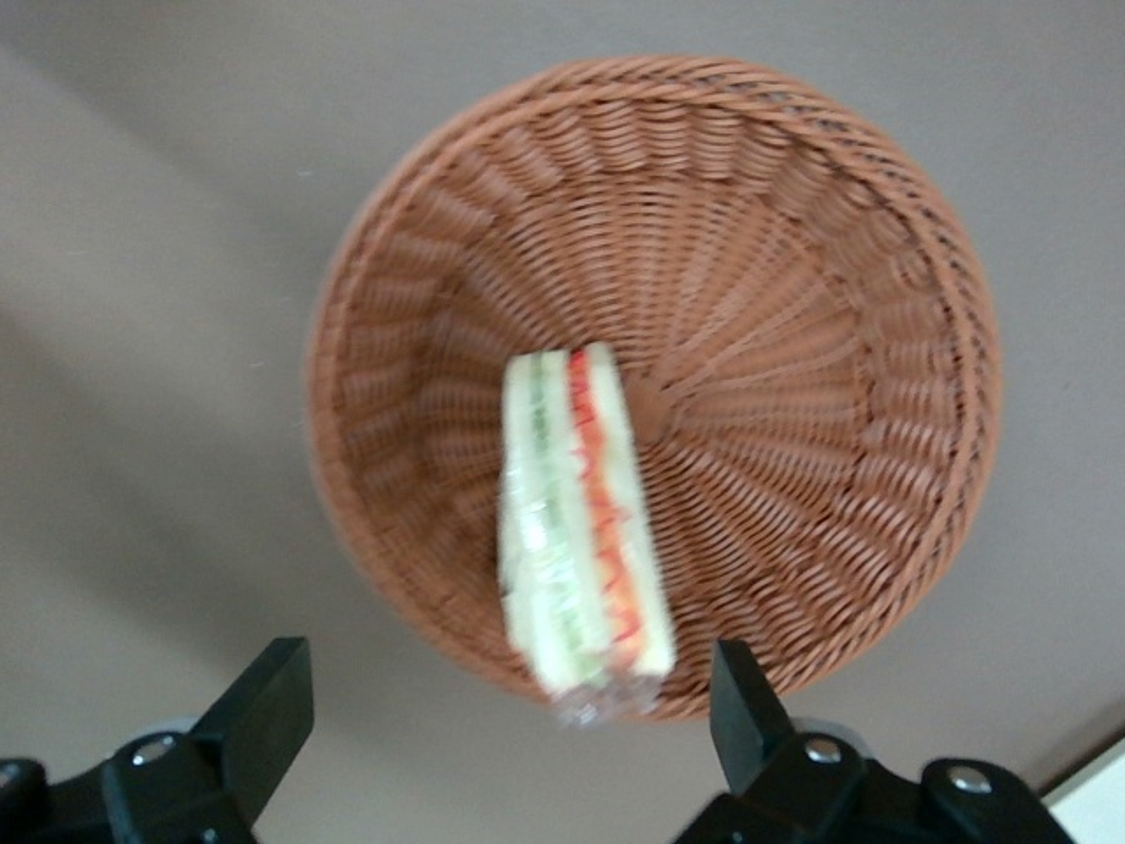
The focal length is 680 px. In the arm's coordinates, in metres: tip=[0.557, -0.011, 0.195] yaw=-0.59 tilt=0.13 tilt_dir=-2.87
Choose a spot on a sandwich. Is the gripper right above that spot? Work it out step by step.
Sandwich: pixel (582, 517)
Spot straight below the gripper: (558, 489)
Gap right in the image ≈ 0.010 m
Gap up in the image ≈ -0.009 m
Image right, in the arm's axes = (cos(yaw), sin(yaw)) = (cos(-0.59), sin(-0.59)) = (0.831, -0.556)
Image up, in the arm's axes = (-sin(yaw), cos(yaw)) = (0.556, 0.831)
Move = gap right · image right + gap up · image up = 0.010 · (0.831, -0.556) + (-0.009) · (0.556, 0.831) = (0.003, -0.013) m
Goal = tip + move = (0.557, -0.011) + (0.003, -0.013) = (0.560, -0.024) m
Length of the move = √(0.003² + (-0.013)²) = 0.013 m
Lined up (within 0.02 m)? 0.013 < 0.02, so yes
